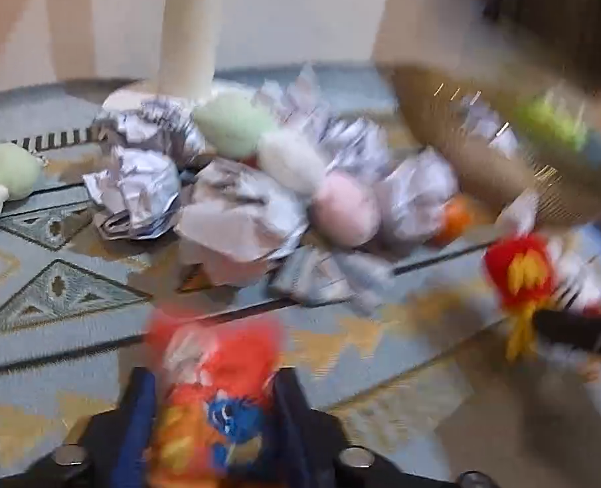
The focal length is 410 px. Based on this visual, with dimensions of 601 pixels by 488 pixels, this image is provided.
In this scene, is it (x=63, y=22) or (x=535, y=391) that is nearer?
(x=535, y=391)

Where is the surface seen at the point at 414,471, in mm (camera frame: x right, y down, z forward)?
(52, 91, 147)

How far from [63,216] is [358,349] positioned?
0.18 meters

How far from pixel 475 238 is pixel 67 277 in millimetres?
284

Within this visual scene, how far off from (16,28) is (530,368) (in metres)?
0.47

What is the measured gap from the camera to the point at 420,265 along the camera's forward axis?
255 millimetres

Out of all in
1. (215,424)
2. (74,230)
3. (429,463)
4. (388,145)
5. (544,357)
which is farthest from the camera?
(388,145)

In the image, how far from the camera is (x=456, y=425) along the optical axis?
0.556 ft

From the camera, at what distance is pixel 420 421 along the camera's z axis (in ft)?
0.55

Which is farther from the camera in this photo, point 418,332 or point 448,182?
point 448,182

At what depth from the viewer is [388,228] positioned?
0.771 feet

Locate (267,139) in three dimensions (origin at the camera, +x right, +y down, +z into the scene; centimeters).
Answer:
(-1.5, -5.2, 20.0)

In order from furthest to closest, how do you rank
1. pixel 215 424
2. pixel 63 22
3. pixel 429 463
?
pixel 63 22, pixel 429 463, pixel 215 424

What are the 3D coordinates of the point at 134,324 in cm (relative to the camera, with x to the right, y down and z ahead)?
(-7.2, 3.5, 16.7)

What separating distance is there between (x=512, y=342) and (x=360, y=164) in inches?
5.73

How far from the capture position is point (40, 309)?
0.16m

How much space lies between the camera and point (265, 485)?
10.0 cm

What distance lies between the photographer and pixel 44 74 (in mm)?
310

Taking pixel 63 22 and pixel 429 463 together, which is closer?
pixel 429 463

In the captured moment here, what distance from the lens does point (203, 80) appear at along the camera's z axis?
32.9 centimetres

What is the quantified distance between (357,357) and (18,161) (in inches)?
8.58

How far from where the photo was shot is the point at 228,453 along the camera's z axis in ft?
0.33

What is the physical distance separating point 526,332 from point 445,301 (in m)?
0.06
